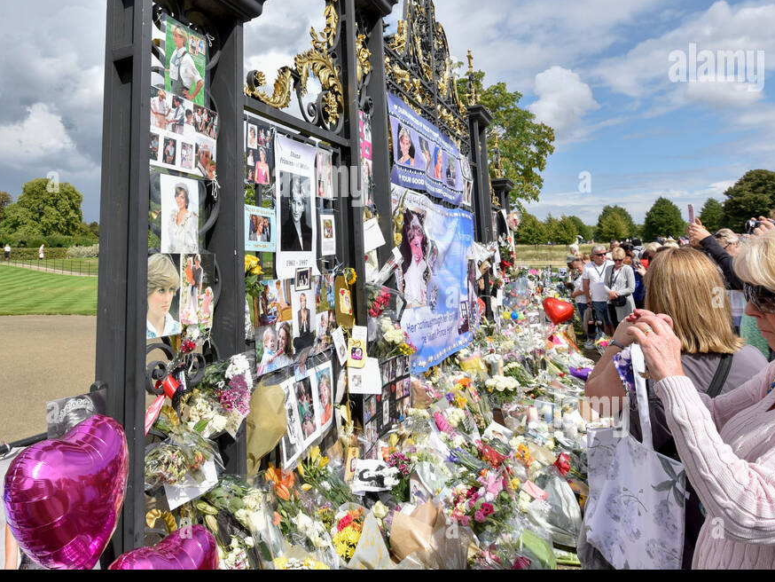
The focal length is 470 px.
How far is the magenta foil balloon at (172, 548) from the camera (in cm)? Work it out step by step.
Edges: (110, 563), (218, 563)
Physical span ≈ 36.0 cm
Span in pixels = 218 - 110 = 108 px
Depth = focal length × physical span / span in pixels = 470 × 36.0 / 108 = 156.7 cm
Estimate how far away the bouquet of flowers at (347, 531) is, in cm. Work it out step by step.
Edges: (361, 507), (343, 562)
Physical span ≈ 30.3 cm
Span in pixels = √((361 - 343)² + (562 - 507)²) = 58 px
Depth = focal length × physical span / span in pixels = 470 × 30.3 / 58 = 245.5 cm
